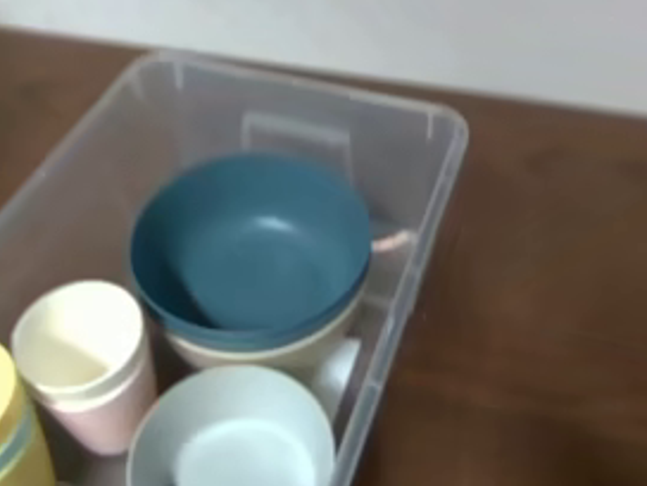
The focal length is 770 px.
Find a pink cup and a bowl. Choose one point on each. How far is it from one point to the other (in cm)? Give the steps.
Pink cup: at (77, 337), depth ~ 47.8 cm
Bowl: at (250, 232), depth ~ 61.3 cm
Offset across the image ~ 10.5 cm
Depth offset = 61.3 - 47.8 = 13.5 cm
Straight-line distance = sqrt(offset across the image**2 + depth offset**2) = sqrt(10.5**2 + 13.5**2) = 17.1 cm
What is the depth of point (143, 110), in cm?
62.4
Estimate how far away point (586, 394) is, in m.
0.548
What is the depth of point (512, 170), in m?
0.720
